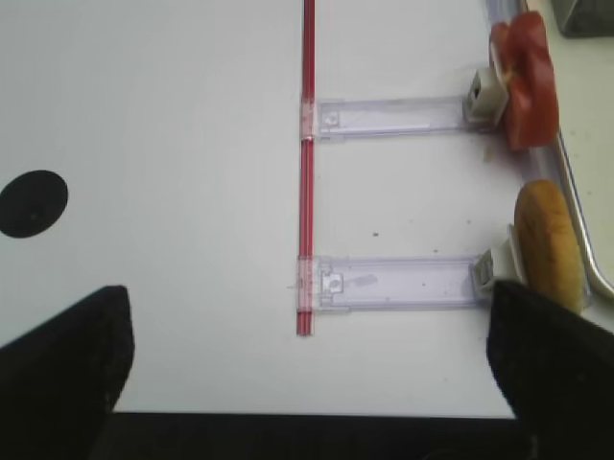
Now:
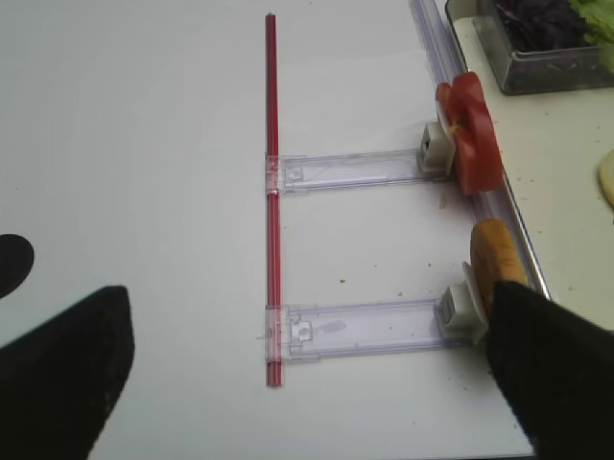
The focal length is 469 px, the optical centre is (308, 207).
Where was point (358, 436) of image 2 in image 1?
[385, 388]
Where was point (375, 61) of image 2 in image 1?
out of view
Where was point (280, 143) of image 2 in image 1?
[316, 85]
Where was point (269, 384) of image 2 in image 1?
[298, 333]
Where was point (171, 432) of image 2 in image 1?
[203, 372]
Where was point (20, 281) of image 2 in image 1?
[55, 218]
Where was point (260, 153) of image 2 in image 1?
[294, 95]
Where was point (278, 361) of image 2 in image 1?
[309, 311]
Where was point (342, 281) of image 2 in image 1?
[375, 234]
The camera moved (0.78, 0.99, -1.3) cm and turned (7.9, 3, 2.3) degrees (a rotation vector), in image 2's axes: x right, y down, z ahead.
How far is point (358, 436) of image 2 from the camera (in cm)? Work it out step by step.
In image 1: (385, 388)
Lens distortion: small
Corrected for the turn = (385, 388) rotated by (-7.9, -3, -2.3) degrees = (373, 462)
Shift in y = 462 - 436 = 26 px
Pixels from centre = 462 - 207 = 255 px
Depth = (focal length × move down - pixels from centre × move ahead) / shift = (469 × 0.99 - 255 × (-1.3)) / 26 = (464.31 - (-331.5)) / 26 = 795.81 / 26 = 30.6 cm
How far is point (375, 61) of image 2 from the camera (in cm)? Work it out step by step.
In image 1: out of view, so can't triangulate
Depth by eye ≈ 48.1 cm
